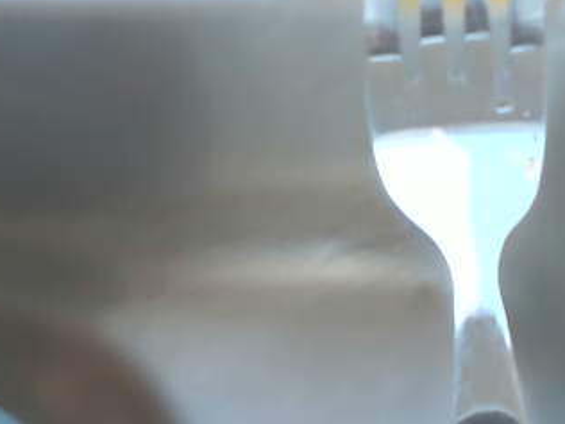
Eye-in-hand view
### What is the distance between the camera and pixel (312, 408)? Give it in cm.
45.3 cm

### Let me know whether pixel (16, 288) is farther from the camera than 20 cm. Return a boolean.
true

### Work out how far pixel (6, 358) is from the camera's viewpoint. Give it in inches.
16.8 in

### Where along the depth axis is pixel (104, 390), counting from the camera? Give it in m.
0.421 m

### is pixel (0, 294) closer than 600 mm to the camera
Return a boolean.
true

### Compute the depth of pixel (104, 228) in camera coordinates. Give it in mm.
472 mm

